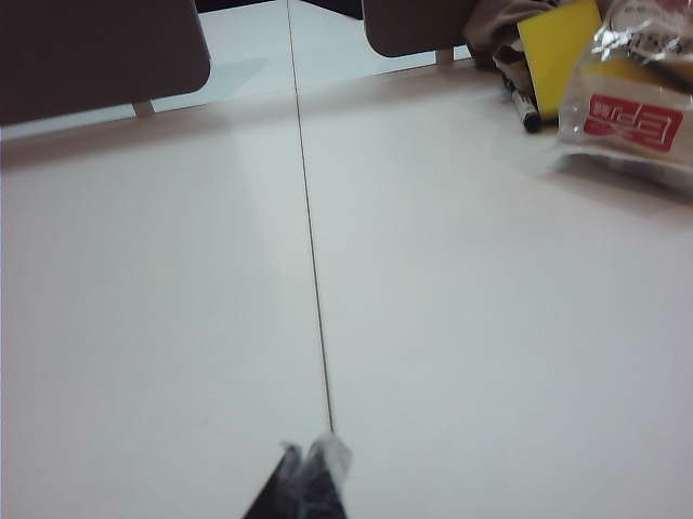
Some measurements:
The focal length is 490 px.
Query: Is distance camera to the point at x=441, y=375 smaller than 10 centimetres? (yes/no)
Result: no
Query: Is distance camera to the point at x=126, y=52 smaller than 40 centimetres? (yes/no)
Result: no
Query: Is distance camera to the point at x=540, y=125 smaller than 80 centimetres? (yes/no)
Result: yes
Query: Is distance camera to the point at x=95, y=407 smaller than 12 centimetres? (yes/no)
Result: no
